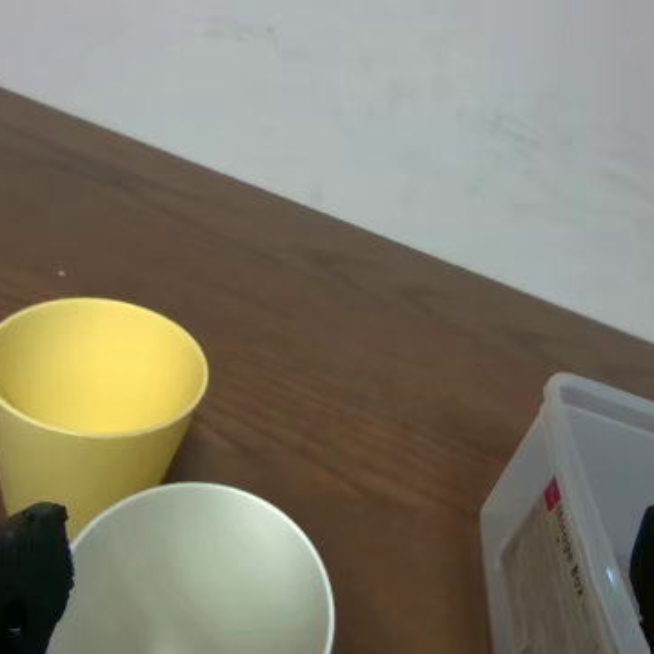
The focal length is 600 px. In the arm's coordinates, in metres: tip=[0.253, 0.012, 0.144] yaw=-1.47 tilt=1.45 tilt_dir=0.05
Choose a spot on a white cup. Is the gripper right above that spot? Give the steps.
White cup: at (200, 574)
Spot straight below the gripper: below the image
Gap right in the image ~ -0.013 m
Gap up in the image ~ 0.065 m
Image right, in the arm's axes = (cos(yaw), sin(yaw)) = (cos(-1.47), sin(-1.47)) = (0.101, -0.995)
Image up, in the arm's axes = (-sin(yaw), cos(yaw)) = (0.995, 0.101)
Move = gap right * image right + gap up * image up = -0.013 * (0.101, -0.995) + 0.065 * (0.995, 0.101) = (0.063, 0.019) m
Target = tip + move = (0.253, 0.012) + (0.063, 0.019) = (0.316, 0.031) m
Distance to move = sqrt(0.063**2 + 0.019**2) = 0.066 m
Lined up (within 0.02 m)? 0.066 >= 0.02, so no
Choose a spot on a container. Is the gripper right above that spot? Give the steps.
Container: at (616, 455)
Spot straight below the gripper: below the image
Gap right in the image ~ 0.186 m
Gap up in the image ~ 0.169 m
Image right, in the arm's axes = (cos(yaw), sin(yaw)) = (cos(-1.47), sin(-1.47)) = (0.101, -0.995)
Image up, in the arm's axes = (-sin(yaw), cos(yaw)) = (0.995, 0.101)
Move = gap right * image right + gap up * image up = 0.186 * (0.101, -0.995) + 0.169 * (0.995, 0.101) = (0.187, -0.168) m
Target = tip + move = (0.253, 0.012) + (0.187, -0.168) = (0.440, -0.156) m
Distance to move = sqrt(0.187**2 + (-0.168)**2) = 0.251 m
Lined up (within 0.02 m)? 0.251 >= 0.02, so no
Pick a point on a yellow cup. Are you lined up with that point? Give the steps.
Yellow cup: at (91, 364)
Spot straight below the gripper: below the image
Gap right in the image ~ -0.081 m
Gap up in the image ~ 0.146 m
Image right, in the arm's axes = (cos(yaw), sin(yaw)) = (cos(-1.47), sin(-1.47)) = (0.101, -0.995)
Image up, in the arm's axes = (-sin(yaw), cos(yaw)) = (0.995, 0.101)
Move = gap right * image right + gap up * image up = -0.081 * (0.101, -0.995) + 0.146 * (0.995, 0.101) = (0.137, 0.095) m
Target = tip + move = (0.253, 0.012) + (0.137, 0.095) = (0.390, 0.107) m
Distance to move = sqrt(0.137**2 + 0.095**2) = 0.167 m
Lined up (within 0.02 m)? 0.167 >= 0.02, so no
